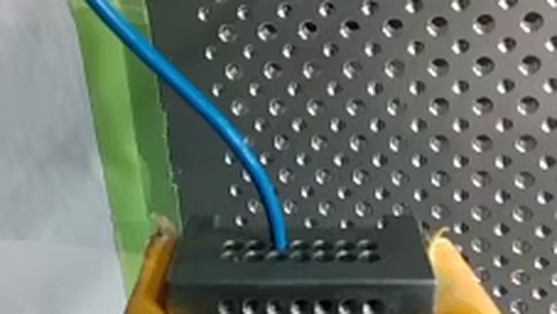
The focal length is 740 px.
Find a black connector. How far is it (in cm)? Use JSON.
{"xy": [305, 263], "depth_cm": 11.2}
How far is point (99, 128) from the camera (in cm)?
40.4
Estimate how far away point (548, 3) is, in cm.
32.0
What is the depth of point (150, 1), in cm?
36.0
